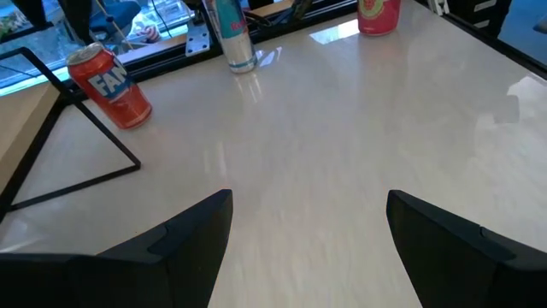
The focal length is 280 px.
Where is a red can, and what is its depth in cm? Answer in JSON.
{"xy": [97, 72], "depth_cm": 37.2}
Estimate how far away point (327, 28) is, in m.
0.52
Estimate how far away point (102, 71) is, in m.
0.38
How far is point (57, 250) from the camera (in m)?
0.32
